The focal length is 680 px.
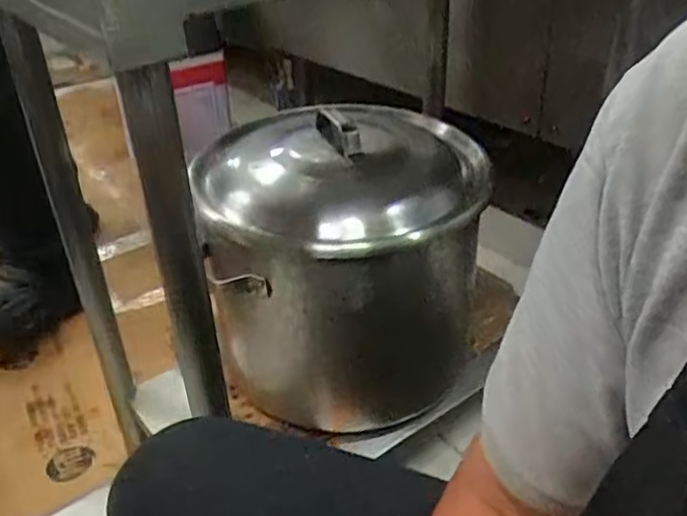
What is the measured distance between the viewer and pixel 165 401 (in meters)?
1.012

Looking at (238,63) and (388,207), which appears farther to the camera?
(238,63)

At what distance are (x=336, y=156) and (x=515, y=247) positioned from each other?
517 mm

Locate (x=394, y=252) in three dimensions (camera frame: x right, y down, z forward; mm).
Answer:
(59, -7, 773)

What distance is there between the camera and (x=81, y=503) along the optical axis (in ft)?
3.298

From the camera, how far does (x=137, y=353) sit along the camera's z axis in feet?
4.653

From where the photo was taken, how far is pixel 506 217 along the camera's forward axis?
119.9 cm

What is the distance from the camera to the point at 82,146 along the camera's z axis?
240.6cm

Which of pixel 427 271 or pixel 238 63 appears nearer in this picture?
pixel 427 271

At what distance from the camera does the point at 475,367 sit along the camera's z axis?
3.262 feet

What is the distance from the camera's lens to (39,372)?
4.059 feet

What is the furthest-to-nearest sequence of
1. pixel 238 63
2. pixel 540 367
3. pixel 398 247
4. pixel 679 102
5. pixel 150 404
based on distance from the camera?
pixel 238 63 > pixel 150 404 > pixel 398 247 > pixel 540 367 > pixel 679 102

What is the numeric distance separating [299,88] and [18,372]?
1.025 metres

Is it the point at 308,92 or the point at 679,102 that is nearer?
the point at 679,102

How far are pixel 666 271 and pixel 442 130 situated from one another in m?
0.700

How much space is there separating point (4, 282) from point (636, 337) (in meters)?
1.276

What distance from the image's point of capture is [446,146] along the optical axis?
2.989 ft

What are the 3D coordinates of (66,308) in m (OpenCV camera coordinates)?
(-0.518, 0.094, 1.263)

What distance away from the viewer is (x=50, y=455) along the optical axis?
3.405 ft

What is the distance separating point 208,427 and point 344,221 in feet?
1.183

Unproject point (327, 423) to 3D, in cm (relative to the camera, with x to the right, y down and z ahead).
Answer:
(-2.4, 23.8, 96.8)

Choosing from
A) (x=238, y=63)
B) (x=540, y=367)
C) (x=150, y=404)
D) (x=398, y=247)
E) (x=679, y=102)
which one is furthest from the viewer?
(x=238, y=63)

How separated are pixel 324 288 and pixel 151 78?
13.08 inches
